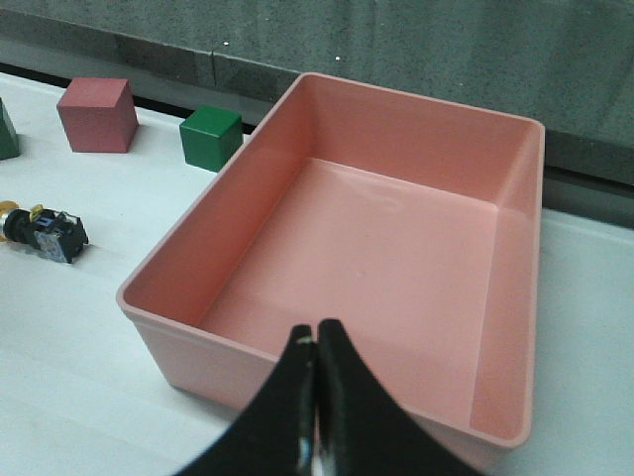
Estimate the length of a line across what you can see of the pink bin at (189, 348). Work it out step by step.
Real span: about 23.7 cm
Edge pixels: (183, 216), (536, 301)
Span in pixels = sqrt((536 - 183)^2 + (301 - 216)^2) = 363 px
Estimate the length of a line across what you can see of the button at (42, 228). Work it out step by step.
Real span: about 3.8 cm
Edge pixels: (36, 250), (48, 208)
Span in pixels = sqrt((48 - 36)^2 + (250 - 208)^2) = 44 px
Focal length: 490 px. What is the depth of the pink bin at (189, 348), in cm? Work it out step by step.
Depth = focal length * real span / span in pixels = 490 * 23.7 / 363 = 32.0 cm
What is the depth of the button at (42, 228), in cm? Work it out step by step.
Depth = focal length * real span / span in pixels = 490 * 3.8 / 44 = 42.3 cm
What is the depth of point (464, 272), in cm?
44.9
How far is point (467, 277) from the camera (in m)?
0.45
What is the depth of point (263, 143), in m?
0.43
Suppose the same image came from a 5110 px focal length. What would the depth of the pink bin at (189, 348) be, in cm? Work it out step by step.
Depth = focal length * real span / span in pixels = 5110 * 23.7 / 363 = 333.6 cm
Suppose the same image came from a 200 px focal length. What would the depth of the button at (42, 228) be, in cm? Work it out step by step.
Depth = focal length * real span / span in pixels = 200 * 3.8 / 44 = 17.3 cm
